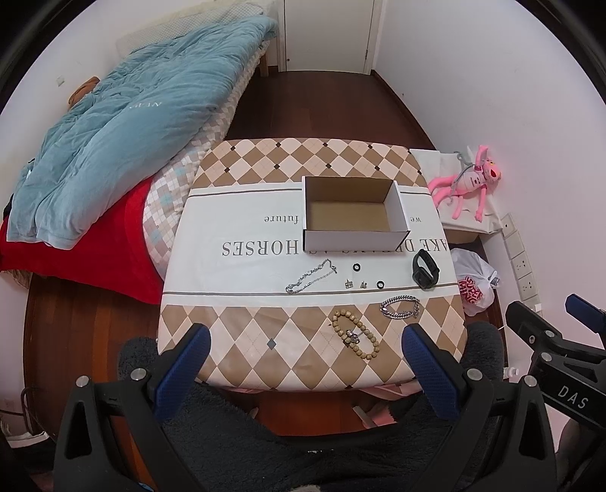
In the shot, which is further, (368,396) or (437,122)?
(437,122)

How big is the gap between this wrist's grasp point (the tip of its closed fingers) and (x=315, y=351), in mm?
241

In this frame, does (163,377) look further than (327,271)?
No

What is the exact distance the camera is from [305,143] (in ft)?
1.806

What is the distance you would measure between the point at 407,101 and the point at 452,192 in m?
1.031

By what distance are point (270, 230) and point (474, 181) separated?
865mm

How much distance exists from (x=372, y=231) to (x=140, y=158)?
0.502 meters

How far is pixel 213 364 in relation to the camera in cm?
32.7

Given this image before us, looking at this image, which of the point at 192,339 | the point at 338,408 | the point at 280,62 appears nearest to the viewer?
the point at 192,339

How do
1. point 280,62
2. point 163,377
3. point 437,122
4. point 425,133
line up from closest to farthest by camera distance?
point 163,377 → point 437,122 → point 425,133 → point 280,62

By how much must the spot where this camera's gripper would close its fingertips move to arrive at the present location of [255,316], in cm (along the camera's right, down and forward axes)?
(-8.1, 6.1, 23.5)

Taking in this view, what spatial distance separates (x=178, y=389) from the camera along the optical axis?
71 mm

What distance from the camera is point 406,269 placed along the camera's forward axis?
1.331ft

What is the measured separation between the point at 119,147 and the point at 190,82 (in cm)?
30.8

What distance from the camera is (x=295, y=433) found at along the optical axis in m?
0.620

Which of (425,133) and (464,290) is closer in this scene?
(464,290)

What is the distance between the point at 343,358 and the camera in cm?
33.8

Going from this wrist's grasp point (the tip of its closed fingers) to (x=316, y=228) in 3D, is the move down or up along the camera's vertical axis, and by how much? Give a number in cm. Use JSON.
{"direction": "up", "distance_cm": 9.0}

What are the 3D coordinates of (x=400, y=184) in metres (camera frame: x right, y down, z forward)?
(0.226, -0.172, 0.499)

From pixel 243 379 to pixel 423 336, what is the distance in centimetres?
31.2

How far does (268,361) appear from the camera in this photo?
33.4 cm

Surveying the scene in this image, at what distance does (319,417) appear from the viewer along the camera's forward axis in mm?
648

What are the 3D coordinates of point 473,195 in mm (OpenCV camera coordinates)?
(736, -272, 794)

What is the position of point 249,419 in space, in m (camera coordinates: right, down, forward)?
(-0.085, 0.251, 0.288)

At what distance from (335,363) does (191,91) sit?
0.737m

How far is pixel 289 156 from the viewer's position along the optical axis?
528 mm

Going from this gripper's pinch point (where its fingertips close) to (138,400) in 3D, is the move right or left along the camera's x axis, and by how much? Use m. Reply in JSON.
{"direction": "left", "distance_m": 0.053}
